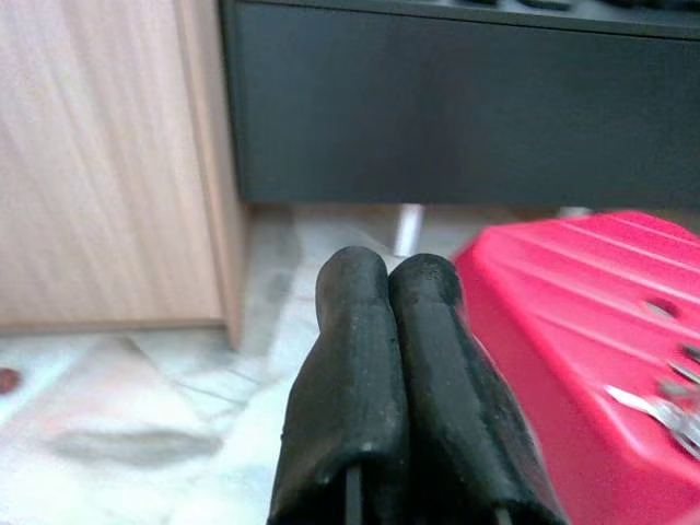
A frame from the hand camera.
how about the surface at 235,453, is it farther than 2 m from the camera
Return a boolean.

false

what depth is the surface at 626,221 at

0.466 m

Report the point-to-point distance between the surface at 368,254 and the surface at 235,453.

0.692 m

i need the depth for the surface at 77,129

0.517 m

